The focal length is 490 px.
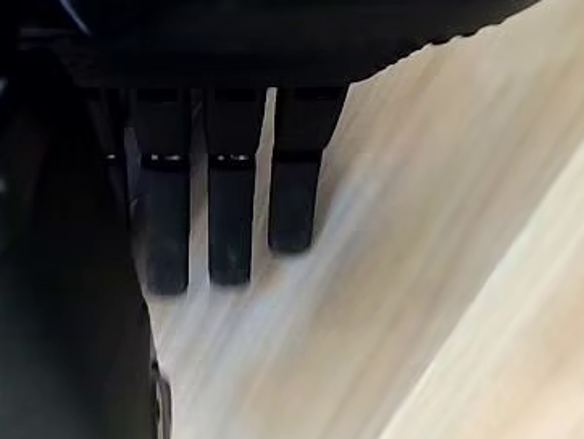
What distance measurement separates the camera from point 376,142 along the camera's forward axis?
5.24 inches

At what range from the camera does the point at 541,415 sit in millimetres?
138

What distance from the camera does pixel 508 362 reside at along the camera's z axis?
124mm

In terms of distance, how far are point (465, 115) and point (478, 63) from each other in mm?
11

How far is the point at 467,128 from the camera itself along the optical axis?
116 millimetres

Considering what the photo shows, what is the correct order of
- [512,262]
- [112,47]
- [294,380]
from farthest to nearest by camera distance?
[294,380]
[512,262]
[112,47]

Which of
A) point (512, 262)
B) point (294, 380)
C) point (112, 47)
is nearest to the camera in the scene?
point (112, 47)

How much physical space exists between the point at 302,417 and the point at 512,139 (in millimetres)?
85

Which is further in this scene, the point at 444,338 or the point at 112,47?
the point at 444,338

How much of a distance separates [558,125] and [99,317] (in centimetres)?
9.3

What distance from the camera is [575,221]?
11.2cm

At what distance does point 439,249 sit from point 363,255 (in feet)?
0.07

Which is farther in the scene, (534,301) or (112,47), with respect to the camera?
(534,301)

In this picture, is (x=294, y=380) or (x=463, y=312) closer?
(x=463, y=312)

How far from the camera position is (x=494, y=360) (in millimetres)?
121

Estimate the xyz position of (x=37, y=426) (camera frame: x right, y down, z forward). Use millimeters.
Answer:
(-31, 25, 55)

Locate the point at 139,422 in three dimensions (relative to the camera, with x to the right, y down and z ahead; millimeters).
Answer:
(-23, 30, 69)

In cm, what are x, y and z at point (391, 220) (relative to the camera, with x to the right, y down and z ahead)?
(2.4, 0.0, 12.6)

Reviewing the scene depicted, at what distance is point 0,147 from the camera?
0.04 m

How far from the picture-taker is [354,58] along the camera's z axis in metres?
0.07

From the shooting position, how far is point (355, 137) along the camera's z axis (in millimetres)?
138

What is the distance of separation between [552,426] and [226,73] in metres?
0.13
